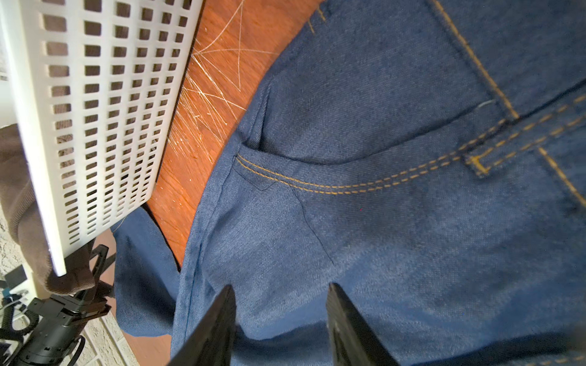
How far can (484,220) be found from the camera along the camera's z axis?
0.088m

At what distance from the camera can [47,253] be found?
18.9 centimetres

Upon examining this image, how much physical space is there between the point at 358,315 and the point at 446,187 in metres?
0.067

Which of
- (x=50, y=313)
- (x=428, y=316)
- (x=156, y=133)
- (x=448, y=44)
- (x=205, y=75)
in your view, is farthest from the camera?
(x=50, y=313)

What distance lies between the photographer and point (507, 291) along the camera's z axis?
0.090m

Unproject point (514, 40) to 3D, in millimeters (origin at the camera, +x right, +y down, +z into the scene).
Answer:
(82, -46, 73)

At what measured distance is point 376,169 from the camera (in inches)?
4.36

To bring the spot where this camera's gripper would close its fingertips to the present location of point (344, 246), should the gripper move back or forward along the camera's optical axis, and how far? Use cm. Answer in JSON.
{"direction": "forward", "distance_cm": 3.4}

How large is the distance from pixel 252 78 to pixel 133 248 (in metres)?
0.338

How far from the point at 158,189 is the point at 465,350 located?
1.000ft

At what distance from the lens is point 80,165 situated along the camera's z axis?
5.52 inches

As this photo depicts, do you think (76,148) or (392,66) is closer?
(392,66)

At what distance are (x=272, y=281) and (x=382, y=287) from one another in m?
0.081

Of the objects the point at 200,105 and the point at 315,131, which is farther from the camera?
the point at 200,105

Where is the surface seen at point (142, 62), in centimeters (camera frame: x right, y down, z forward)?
(-8.9, -6.9, 13.0)

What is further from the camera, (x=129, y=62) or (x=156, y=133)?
(x=156, y=133)

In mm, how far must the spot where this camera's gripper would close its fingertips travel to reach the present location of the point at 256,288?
91

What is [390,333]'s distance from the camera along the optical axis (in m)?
0.132

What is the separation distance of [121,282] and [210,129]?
1.015ft

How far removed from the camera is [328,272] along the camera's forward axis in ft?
0.449

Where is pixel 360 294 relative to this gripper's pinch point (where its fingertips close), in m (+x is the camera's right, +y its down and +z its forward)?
(0.050, 0.020, 0.038)

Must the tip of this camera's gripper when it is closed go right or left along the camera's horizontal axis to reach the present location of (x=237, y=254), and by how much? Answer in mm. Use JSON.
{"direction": "left", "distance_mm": 40}

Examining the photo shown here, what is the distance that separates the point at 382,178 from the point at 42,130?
18.0cm

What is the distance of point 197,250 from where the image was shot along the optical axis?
22.2 cm

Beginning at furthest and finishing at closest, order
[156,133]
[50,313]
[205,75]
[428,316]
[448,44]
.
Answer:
[50,313] → [156,133] → [205,75] → [428,316] → [448,44]

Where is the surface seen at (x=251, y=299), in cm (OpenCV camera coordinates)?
(-2.8, 9.8, 17.8)

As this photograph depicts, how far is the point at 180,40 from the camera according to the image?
0.472 feet
